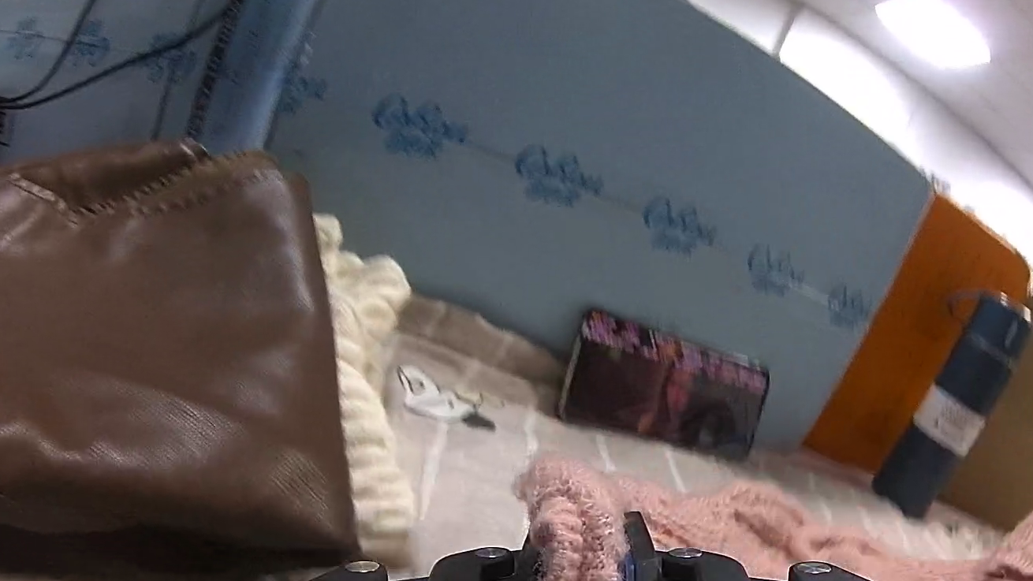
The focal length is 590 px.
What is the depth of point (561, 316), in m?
0.371
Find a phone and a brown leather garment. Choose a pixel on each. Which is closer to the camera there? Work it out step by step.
Phone: at (641, 379), depth: about 38.8 cm
Brown leather garment: at (151, 369), depth: about 13.6 cm
Depths: 13.6 < 38.8
Closer to the camera: brown leather garment
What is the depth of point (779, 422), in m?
0.476
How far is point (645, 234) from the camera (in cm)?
36.4
